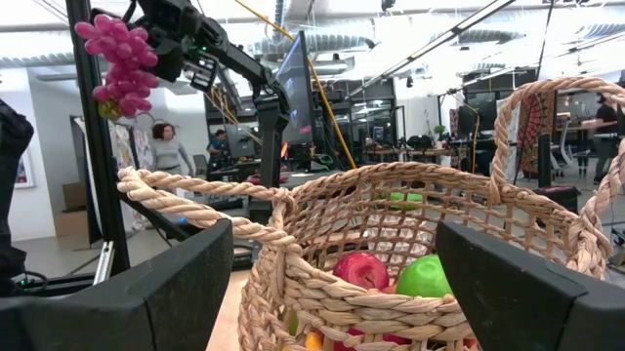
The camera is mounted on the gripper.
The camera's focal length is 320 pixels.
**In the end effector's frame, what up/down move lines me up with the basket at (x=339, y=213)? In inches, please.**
5.4 down

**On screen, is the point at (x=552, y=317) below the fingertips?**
yes

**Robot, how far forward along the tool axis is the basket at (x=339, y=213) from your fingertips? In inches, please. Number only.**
11.3

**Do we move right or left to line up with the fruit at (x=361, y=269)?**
right

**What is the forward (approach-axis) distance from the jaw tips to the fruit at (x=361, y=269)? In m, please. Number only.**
0.252

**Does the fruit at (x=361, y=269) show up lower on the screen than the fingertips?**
yes

